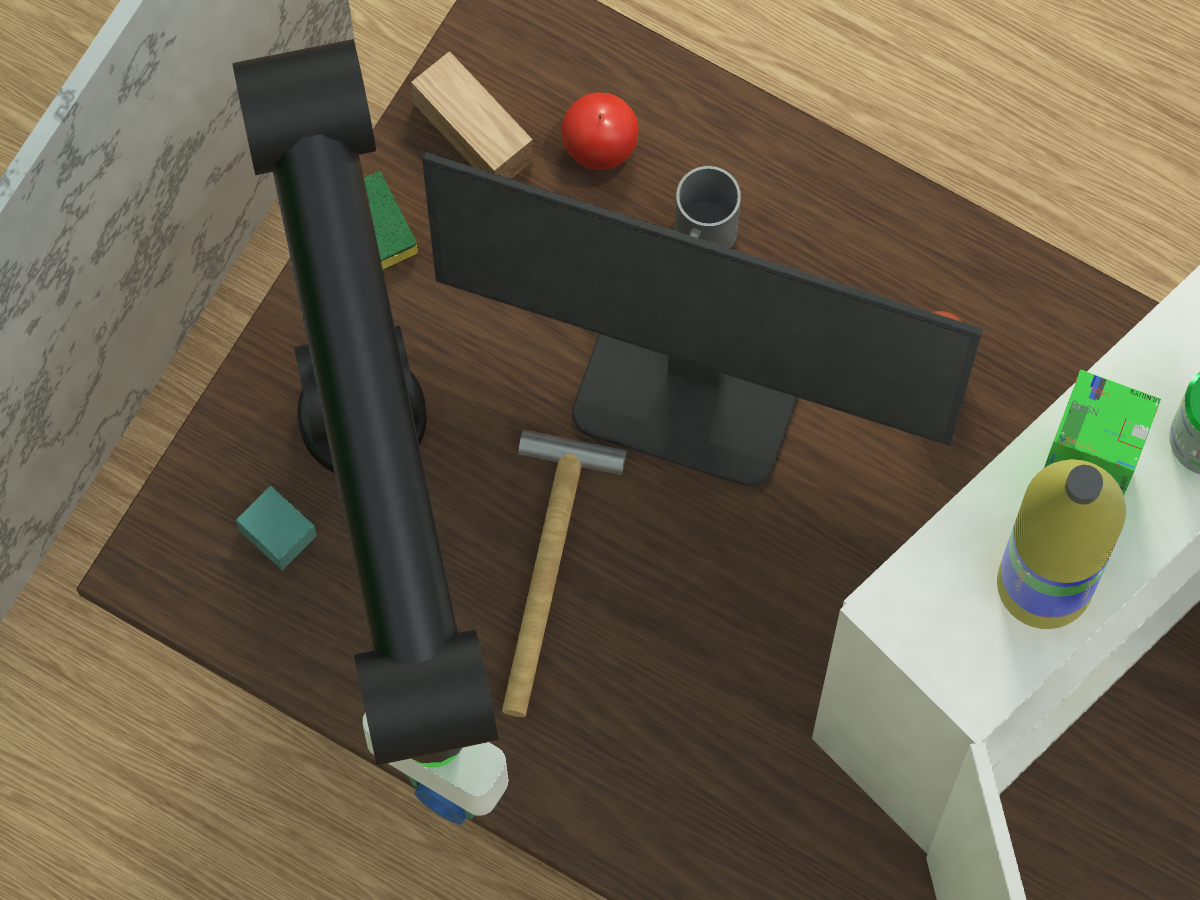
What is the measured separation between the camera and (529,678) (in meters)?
4.108

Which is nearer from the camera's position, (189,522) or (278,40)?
(189,522)

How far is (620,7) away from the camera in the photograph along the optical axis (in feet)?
16.567

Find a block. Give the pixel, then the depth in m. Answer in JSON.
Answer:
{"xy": [471, 118], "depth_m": 4.252}

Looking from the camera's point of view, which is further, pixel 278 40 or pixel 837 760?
pixel 278 40

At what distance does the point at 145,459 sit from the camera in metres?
4.870

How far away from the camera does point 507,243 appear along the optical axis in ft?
13.055

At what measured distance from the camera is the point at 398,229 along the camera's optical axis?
424.5 centimetres

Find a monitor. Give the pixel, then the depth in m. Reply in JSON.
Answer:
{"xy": [694, 326], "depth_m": 4.026}

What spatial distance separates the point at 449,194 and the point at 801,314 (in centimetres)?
36.1

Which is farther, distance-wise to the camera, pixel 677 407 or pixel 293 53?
pixel 677 407

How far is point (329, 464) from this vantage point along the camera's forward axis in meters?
4.170

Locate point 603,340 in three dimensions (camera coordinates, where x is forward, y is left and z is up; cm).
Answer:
(423.1, -0.4, 11.5)

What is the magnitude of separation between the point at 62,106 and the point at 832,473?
2.892 feet

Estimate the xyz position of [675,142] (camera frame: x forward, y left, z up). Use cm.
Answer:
(430.9, -8.1, 33.0)

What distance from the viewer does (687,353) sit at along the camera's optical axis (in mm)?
4111

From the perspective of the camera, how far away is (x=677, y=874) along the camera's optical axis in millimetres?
4070

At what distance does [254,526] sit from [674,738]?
485 millimetres

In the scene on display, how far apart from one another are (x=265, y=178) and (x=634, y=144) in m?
0.761
